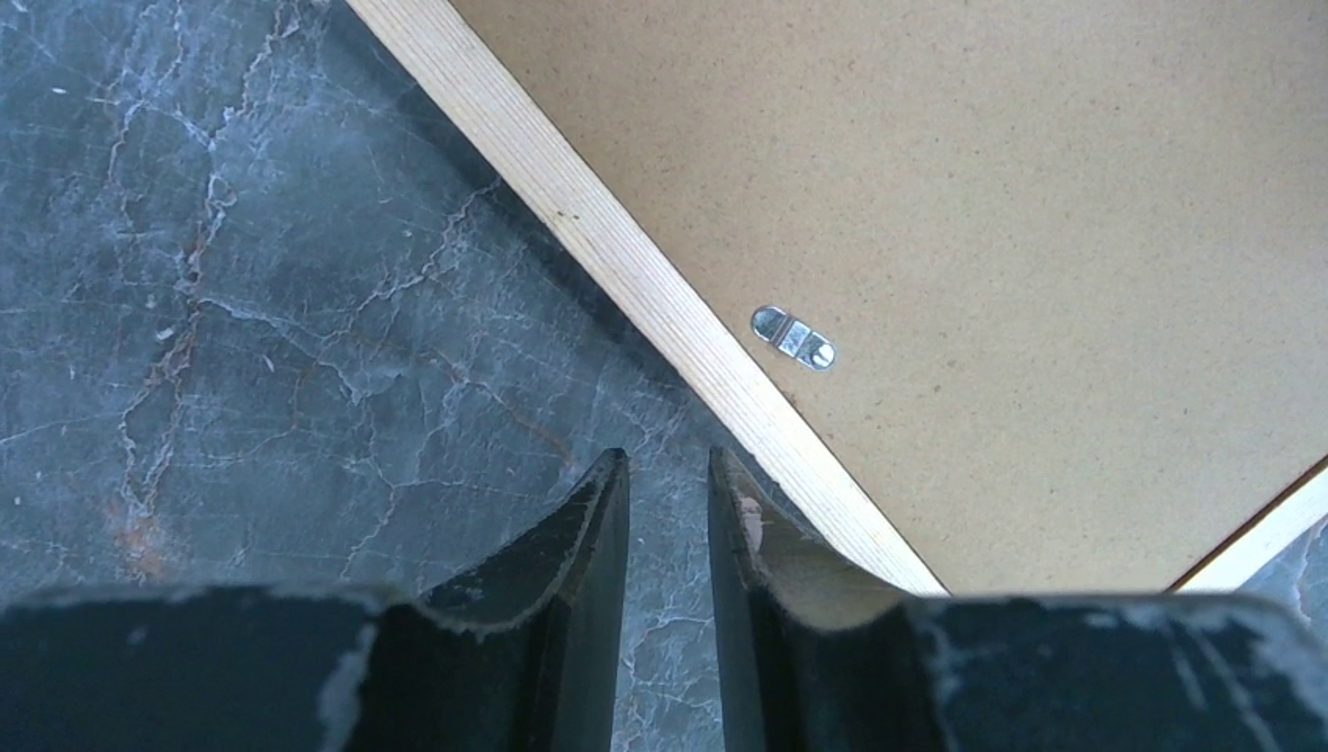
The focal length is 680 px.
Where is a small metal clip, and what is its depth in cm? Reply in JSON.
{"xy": [777, 328], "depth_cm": 15.9}
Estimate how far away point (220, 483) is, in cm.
15.8
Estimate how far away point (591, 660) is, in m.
0.082
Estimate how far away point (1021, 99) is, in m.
0.155
